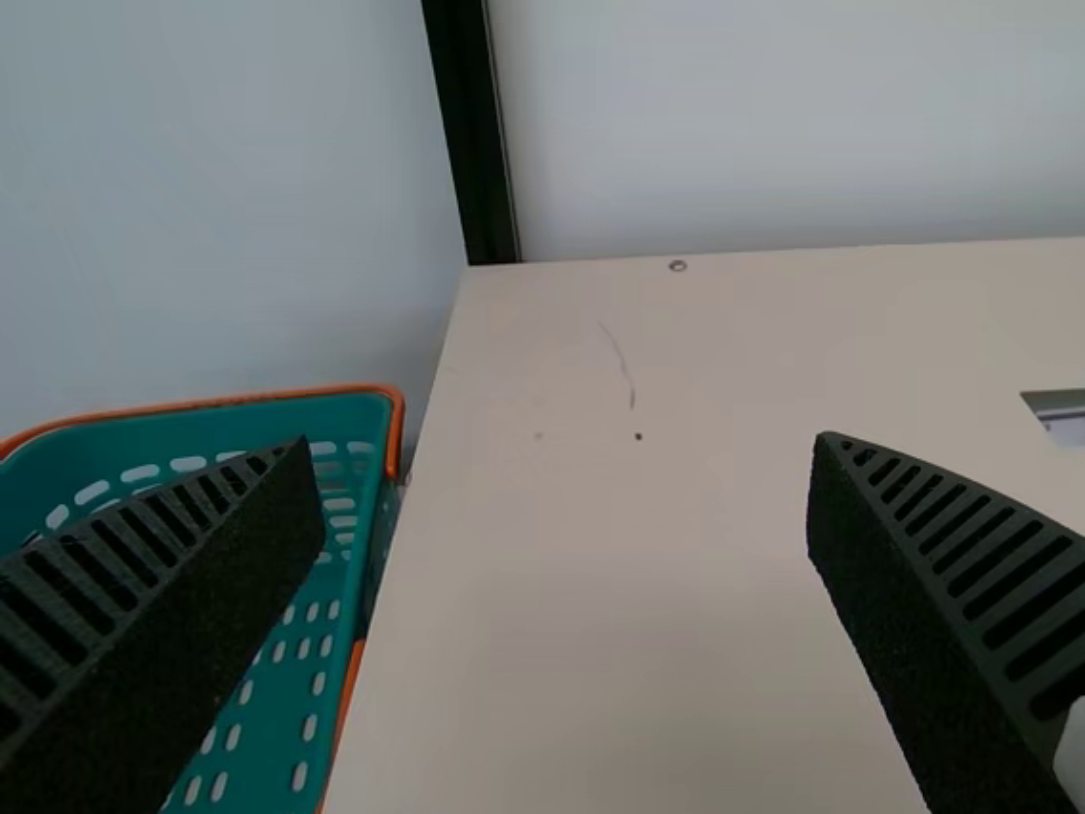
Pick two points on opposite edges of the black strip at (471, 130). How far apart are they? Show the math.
Real span ≈ 3.8 cm
Endpoints: (446, 135), (499, 126)
Apparent span = √((499 - 446)² + (135 - 126)²) = 54 px
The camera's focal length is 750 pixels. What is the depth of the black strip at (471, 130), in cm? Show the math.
Depth = focal length × real span / apparent span = 750 × 3.8 / 54 = 52.8 cm
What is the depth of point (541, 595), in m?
0.350
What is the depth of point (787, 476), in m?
0.403
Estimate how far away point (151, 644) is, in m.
0.086
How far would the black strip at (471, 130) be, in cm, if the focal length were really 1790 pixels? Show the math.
Depth = focal length × real span / apparent span = 1790 × 3.8 / 54 = 126.0 cm
